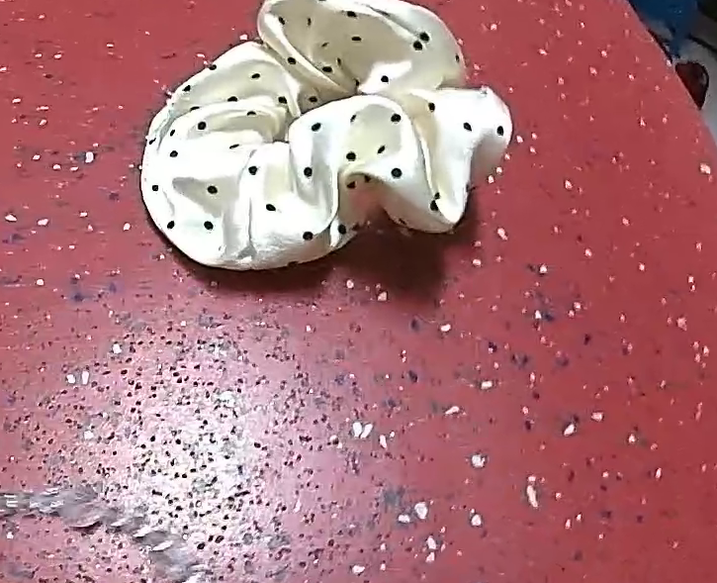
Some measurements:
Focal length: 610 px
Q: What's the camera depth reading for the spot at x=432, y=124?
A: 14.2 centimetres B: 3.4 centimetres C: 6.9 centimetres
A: A: 14.2 centimetres
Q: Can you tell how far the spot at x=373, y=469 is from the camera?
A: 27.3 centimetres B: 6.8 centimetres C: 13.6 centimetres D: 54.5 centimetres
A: C: 13.6 centimetres
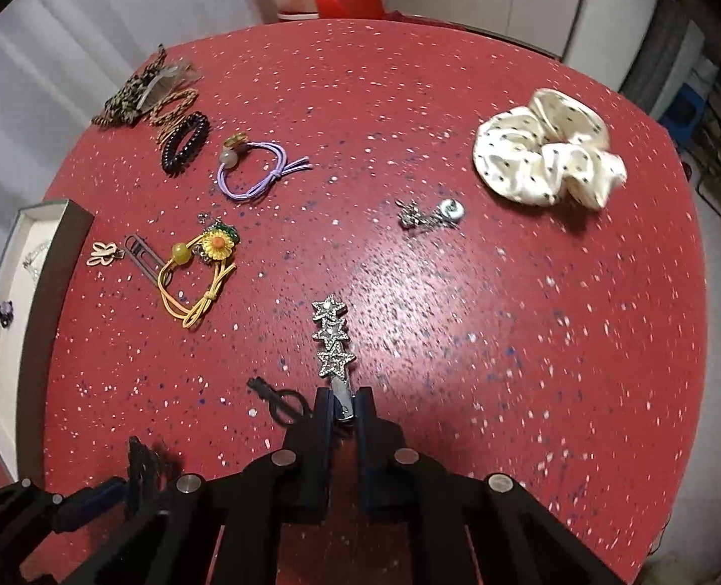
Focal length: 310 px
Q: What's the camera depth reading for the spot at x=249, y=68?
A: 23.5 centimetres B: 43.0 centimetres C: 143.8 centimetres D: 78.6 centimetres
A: A: 23.5 centimetres
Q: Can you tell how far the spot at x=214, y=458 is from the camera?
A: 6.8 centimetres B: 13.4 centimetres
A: B: 13.4 centimetres
